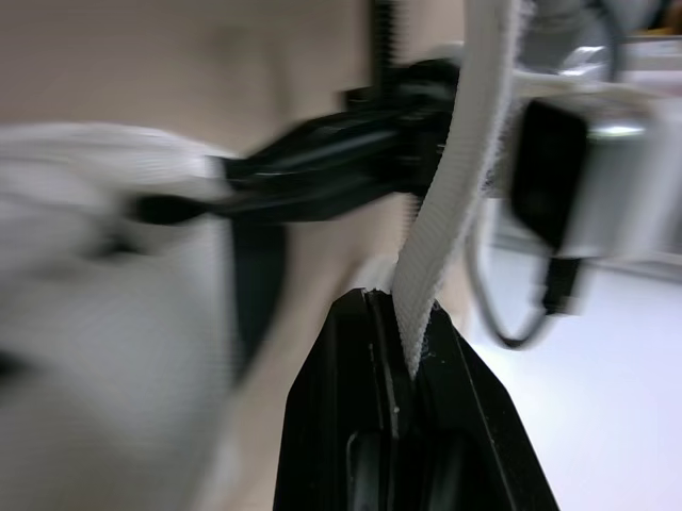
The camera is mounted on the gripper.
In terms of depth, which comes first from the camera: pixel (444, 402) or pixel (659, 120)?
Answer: pixel (444, 402)
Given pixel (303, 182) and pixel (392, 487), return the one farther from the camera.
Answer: pixel (303, 182)
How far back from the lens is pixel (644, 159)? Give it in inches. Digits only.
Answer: 4
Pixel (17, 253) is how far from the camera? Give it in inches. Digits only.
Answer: 3
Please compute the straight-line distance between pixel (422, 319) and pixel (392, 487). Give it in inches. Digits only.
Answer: 1
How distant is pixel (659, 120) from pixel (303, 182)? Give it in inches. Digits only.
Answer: 3
